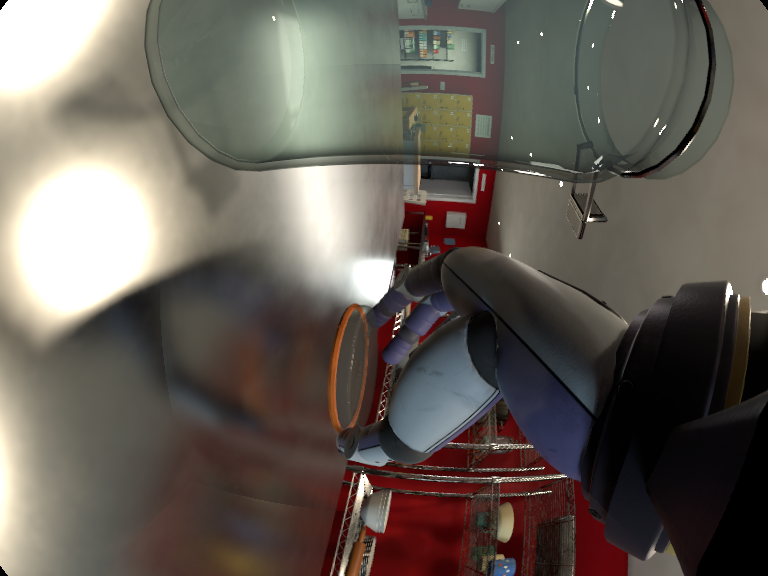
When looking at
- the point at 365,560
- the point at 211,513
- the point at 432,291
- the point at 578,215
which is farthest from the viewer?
the point at 365,560

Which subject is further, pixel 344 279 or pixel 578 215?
pixel 344 279

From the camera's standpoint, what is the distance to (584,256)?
209.7 cm

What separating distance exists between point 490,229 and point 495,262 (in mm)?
6835

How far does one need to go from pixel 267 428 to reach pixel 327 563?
62.76 inches

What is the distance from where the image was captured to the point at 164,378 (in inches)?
2.44

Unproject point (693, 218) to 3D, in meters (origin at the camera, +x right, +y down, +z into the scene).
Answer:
(1.591, -0.357, 0.809)

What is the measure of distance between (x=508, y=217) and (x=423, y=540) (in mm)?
4955

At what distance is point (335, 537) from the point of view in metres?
1.073

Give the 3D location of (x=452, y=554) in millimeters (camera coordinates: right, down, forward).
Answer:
(348, 1354, 972)

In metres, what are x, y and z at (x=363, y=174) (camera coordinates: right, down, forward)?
(-0.021, -0.114, 0.270)

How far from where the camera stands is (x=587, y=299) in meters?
0.064

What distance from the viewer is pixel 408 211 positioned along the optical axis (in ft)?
22.192

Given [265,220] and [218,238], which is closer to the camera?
[218,238]

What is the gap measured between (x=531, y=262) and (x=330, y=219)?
3.917 meters

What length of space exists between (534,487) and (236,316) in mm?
1810

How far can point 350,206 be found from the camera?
0.238 meters

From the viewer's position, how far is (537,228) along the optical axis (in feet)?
10.852

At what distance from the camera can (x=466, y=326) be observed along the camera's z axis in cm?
8.3

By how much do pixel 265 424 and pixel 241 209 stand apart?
98 mm

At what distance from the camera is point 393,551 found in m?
1.012

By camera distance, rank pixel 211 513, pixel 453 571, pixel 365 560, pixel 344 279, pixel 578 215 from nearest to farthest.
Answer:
pixel 211 513 → pixel 578 215 → pixel 344 279 → pixel 365 560 → pixel 453 571

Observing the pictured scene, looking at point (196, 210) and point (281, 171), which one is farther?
point (281, 171)
